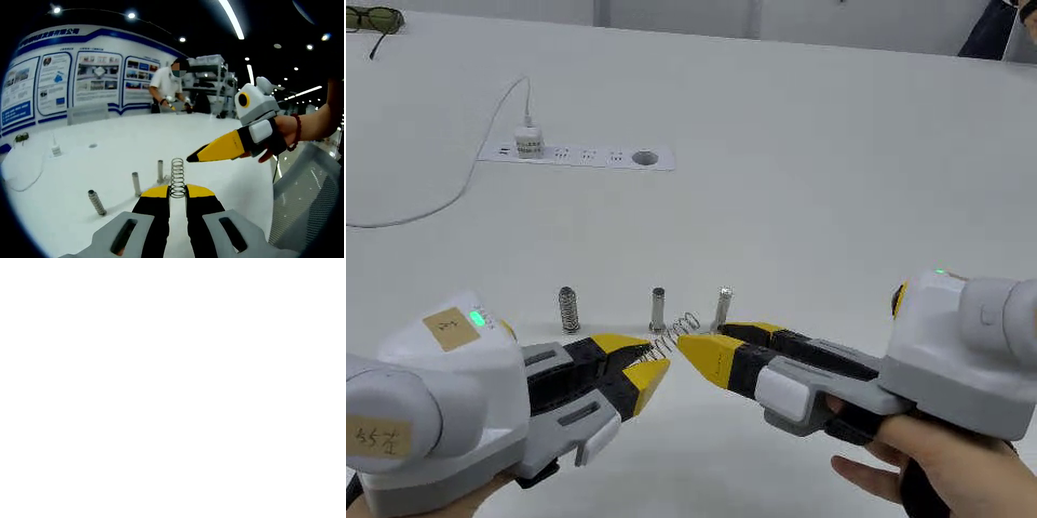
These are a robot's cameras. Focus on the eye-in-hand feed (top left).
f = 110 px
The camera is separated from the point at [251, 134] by 10.6 cm.
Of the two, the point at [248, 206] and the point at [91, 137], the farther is the point at [91, 137].
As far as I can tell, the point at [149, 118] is 106.7 cm from the camera.
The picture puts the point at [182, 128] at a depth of 75.7 cm.
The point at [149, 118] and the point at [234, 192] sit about 97.3 cm from each other.
